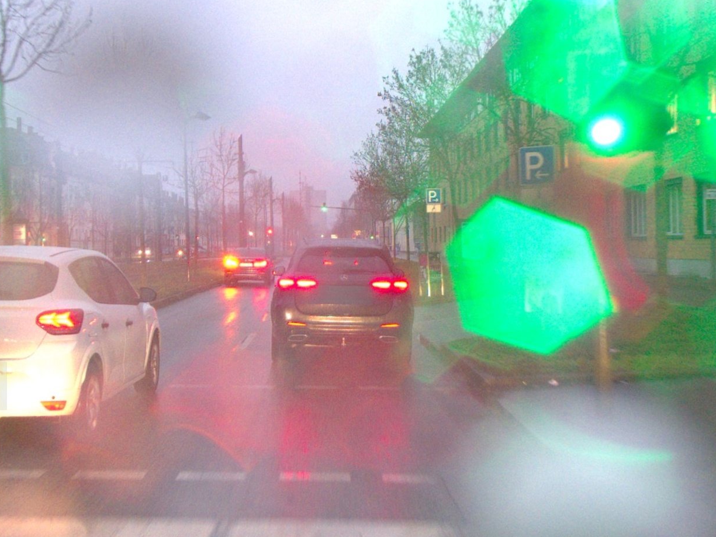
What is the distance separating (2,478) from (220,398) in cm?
328

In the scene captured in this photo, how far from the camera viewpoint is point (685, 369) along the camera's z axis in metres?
10.7

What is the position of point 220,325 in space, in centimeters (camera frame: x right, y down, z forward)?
(-164, 64, 1125)

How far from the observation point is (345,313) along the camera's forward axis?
11578mm

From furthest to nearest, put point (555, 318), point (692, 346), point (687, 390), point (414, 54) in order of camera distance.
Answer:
point (414, 54) > point (555, 318) > point (692, 346) > point (687, 390)

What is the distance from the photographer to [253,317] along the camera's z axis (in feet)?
37.3

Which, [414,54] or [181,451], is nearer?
[181,451]

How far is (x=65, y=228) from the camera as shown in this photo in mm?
6723

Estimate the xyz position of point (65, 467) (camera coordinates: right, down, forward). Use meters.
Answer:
(-1.98, 1.28, 6.39)

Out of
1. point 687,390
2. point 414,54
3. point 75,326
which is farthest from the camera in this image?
point 414,54

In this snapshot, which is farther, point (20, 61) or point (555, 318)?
point (20, 61)

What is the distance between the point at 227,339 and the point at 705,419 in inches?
219

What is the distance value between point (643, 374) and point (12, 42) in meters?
12.4

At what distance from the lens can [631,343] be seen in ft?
44.0

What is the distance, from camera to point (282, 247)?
1154 cm

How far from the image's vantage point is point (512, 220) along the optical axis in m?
15.4

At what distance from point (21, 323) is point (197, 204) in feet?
120

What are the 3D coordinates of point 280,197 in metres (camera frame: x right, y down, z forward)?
(-0.95, -0.82, 11.49)

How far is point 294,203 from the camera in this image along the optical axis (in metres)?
11.5

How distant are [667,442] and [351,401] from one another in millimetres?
4845

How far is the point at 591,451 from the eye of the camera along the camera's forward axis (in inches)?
284

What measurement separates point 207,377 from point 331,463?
69.5 inches

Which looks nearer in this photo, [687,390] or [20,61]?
[687,390]
